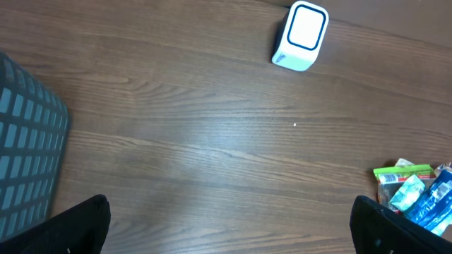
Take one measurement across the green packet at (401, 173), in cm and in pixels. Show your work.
Actual span ≈ 13.9 cm
Endpoints: (375, 176), (433, 170)
Apparent span = √((433 - 375)² + (176 - 170)²) = 58 px
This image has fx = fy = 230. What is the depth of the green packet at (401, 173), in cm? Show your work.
Distance = focal length · actual span / apparent span = 230 · 13.9 / 58 = 55.1 cm
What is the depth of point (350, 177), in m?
0.545
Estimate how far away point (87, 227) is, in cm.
8.1
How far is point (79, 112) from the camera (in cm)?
44.9
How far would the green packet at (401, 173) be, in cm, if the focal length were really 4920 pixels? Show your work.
Distance = focal length · actual span / apparent span = 4920 · 13.9 / 58 = 1179.1 cm
